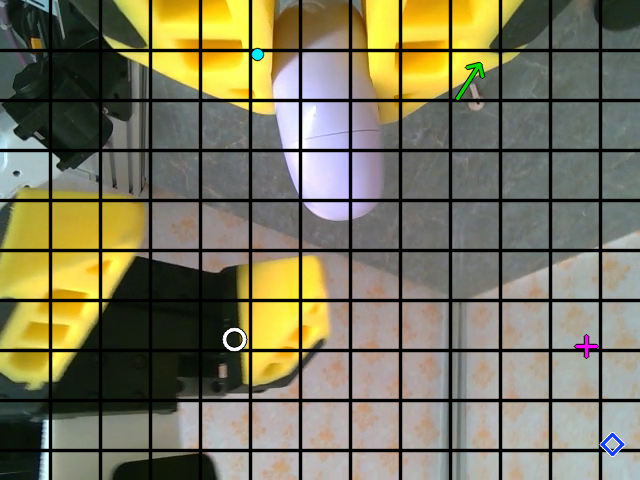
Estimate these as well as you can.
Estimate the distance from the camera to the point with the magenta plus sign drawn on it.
The point with the magenta plus sign drawn on it has a depth from the camera of 61.7cm.

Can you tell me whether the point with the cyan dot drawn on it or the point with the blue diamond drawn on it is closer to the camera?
Between the point with the cyan dot drawn on it and the point with the blue diamond drawn on it, the one more in the foreground is the point with the cyan dot drawn on it.

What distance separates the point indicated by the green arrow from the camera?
By my estimate, the point indicated by the green arrow is 6.5cm from the camera.

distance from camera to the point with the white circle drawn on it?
The point with the white circle drawn on it is at a depth of 18.3cm.

